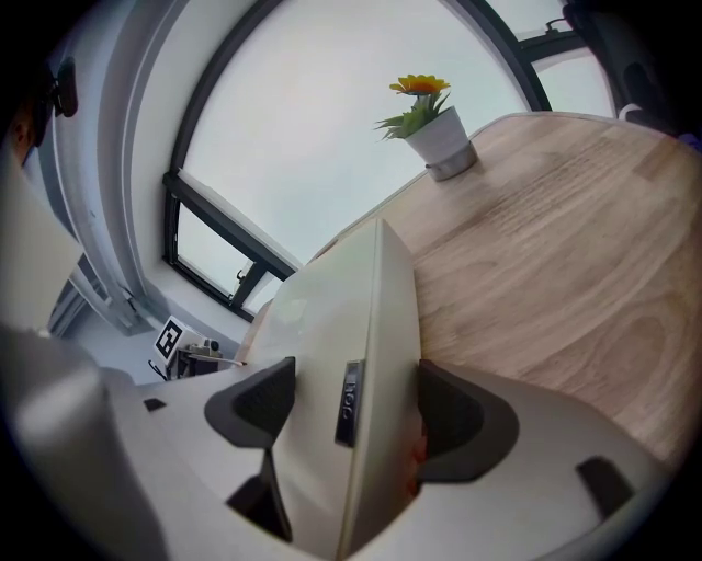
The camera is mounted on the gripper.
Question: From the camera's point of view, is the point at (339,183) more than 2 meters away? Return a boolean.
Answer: false

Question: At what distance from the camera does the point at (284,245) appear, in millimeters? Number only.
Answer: 1022

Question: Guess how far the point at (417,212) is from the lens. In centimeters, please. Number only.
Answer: 26.4

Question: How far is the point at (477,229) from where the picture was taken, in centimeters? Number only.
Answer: 14.7

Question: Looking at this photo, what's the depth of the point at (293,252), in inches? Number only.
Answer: 41.3

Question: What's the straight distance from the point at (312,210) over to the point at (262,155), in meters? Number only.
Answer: 0.388

